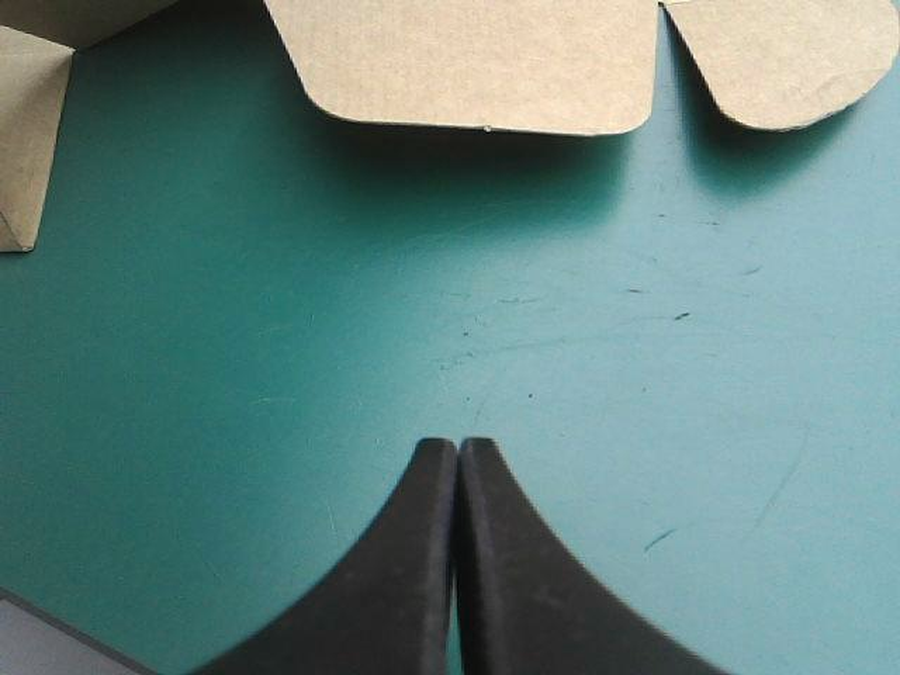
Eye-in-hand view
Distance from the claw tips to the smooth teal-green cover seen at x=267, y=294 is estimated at 168mm.
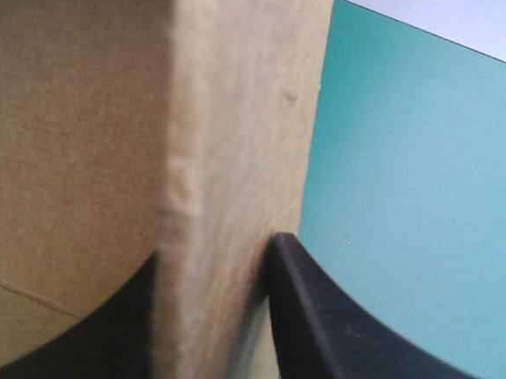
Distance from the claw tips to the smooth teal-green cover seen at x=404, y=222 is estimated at 334mm.
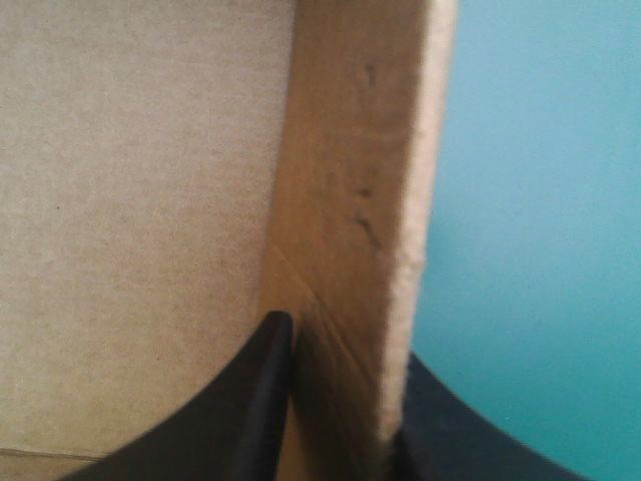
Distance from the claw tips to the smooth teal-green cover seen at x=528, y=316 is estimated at 103mm.
